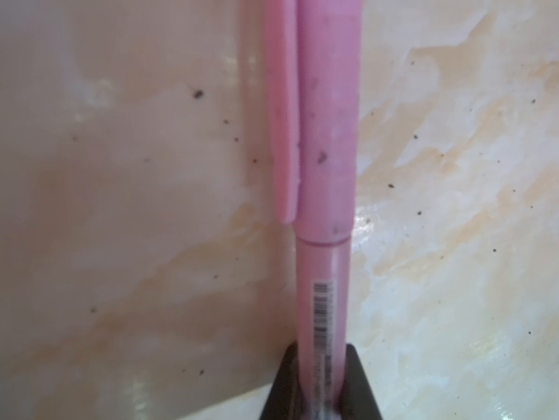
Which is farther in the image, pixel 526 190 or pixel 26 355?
pixel 526 190

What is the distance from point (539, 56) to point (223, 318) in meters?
0.12

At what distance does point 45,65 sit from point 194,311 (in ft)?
0.18

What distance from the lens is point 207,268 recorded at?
0.263 ft

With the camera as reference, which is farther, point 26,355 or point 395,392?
point 395,392

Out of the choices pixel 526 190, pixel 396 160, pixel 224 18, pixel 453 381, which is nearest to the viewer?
pixel 224 18

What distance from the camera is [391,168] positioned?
0.277ft

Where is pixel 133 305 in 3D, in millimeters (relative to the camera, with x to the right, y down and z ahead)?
(-32, 20, 79)

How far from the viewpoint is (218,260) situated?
8.0 cm

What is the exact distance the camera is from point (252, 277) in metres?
0.09

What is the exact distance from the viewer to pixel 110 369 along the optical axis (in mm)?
83

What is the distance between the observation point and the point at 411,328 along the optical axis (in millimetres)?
114

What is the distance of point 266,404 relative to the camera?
0.07 metres

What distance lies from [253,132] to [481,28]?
0.07 m

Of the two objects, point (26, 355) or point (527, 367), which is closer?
point (26, 355)

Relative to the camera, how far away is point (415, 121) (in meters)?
0.08

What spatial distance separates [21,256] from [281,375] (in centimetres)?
6.0

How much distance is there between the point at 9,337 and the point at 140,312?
23mm

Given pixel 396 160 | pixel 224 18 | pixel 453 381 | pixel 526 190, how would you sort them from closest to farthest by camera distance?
1. pixel 224 18
2. pixel 396 160
3. pixel 526 190
4. pixel 453 381

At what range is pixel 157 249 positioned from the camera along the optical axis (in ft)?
0.25

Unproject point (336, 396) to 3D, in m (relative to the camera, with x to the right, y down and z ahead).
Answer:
(0.014, 0.040, 0.076)

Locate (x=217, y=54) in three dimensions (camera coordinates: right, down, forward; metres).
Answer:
(-0.012, -0.029, 0.062)
